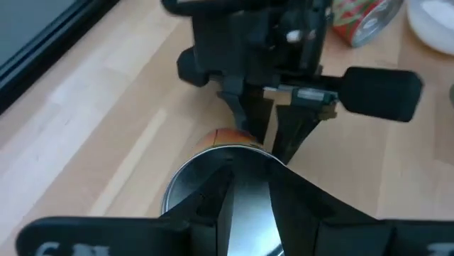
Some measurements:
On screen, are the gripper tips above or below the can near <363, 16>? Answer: below
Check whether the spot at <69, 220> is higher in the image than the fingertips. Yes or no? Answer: no
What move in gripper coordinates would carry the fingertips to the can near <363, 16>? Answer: 14.0 centimeters to the right, 8.8 centimeters up and 18.7 centimeters forward
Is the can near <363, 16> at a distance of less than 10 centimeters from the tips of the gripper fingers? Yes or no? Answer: no
